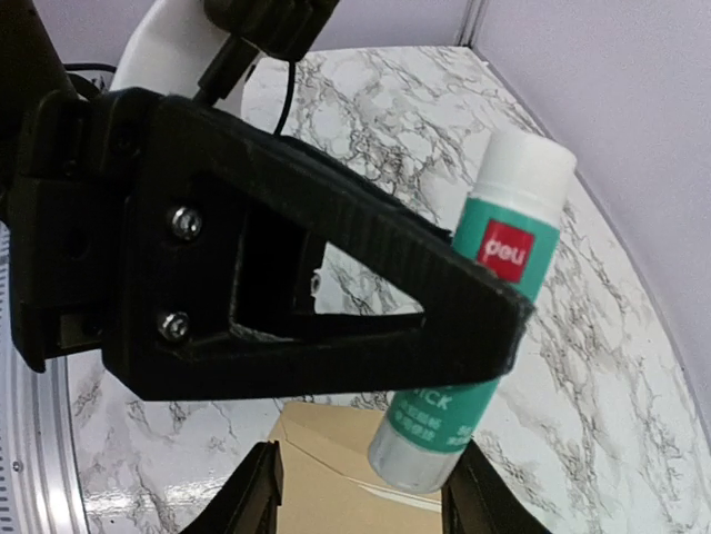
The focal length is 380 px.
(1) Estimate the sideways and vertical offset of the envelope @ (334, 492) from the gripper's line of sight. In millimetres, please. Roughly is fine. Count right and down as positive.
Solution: [-10, 211]
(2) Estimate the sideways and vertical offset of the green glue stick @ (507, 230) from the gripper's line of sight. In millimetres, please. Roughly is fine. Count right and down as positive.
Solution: [26, -66]
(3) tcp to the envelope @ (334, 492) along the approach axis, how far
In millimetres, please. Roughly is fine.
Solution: 112
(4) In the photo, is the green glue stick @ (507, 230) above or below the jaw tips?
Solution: above
